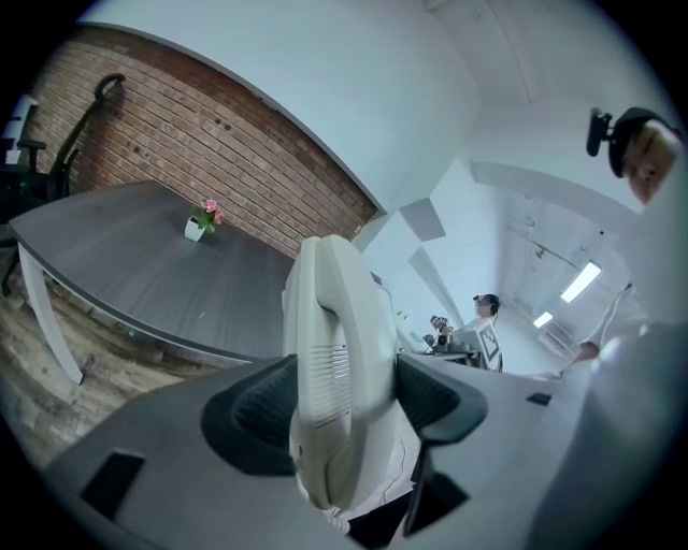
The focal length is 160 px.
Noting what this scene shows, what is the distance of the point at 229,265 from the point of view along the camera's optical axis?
0.53m

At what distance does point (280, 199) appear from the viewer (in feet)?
2.85

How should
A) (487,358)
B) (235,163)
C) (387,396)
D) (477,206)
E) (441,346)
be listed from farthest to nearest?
1. (477,206)
2. (235,163)
3. (441,346)
4. (487,358)
5. (387,396)

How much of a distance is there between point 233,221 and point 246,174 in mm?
280

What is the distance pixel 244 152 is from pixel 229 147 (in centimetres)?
8.7

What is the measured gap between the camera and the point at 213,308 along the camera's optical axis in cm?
34.0

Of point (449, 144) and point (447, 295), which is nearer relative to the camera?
point (449, 144)

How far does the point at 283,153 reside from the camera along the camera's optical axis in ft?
2.44

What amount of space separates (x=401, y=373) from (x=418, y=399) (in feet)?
0.06

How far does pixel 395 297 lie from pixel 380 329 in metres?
1.77

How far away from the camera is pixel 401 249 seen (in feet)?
3.85

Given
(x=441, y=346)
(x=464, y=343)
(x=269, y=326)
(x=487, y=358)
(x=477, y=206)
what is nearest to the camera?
(x=487, y=358)

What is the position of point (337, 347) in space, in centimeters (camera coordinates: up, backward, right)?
(-4.5, -9.6, -0.5)

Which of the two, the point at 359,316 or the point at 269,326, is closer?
the point at 359,316

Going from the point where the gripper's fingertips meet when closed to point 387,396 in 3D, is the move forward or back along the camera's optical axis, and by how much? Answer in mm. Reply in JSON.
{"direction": "back", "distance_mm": 36}

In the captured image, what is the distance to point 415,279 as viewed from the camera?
1.76 m

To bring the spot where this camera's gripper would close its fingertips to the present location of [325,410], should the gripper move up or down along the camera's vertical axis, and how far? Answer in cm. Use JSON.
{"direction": "down", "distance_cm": 2.9}

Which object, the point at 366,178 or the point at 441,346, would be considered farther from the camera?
the point at 366,178

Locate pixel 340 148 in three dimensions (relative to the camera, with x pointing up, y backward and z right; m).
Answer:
(0.675, -0.733, -0.025)

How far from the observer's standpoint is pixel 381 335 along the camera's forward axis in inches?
3.30

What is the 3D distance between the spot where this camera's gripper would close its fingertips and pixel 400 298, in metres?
1.82

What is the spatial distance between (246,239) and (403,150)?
3.608ft

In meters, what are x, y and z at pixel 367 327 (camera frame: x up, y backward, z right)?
(-0.027, -0.082, 0.012)

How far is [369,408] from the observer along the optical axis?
68 millimetres

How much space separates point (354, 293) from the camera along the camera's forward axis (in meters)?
0.09

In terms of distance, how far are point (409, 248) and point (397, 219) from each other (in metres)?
0.28

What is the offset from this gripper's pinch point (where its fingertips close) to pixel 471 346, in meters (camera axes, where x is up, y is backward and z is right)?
(-0.061, -0.097, 0.194)
